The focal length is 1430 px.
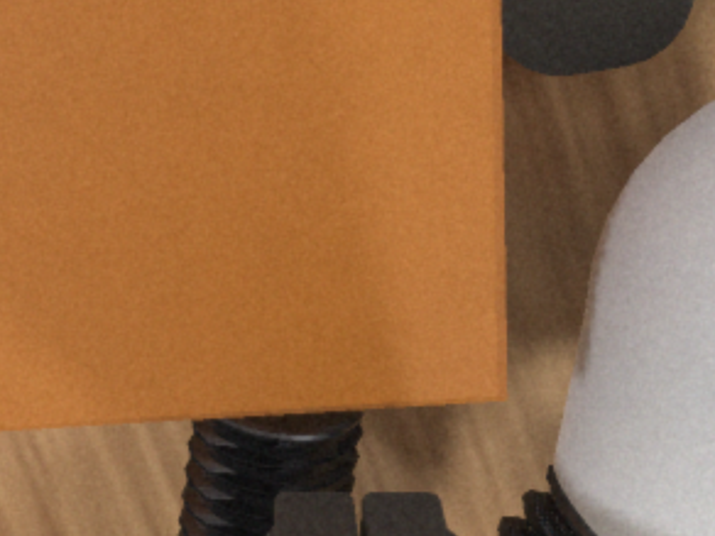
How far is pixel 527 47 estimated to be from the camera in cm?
16.5

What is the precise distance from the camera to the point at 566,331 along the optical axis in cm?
18.2

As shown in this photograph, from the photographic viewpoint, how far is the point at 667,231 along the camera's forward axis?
14.0 cm

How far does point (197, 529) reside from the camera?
167 millimetres
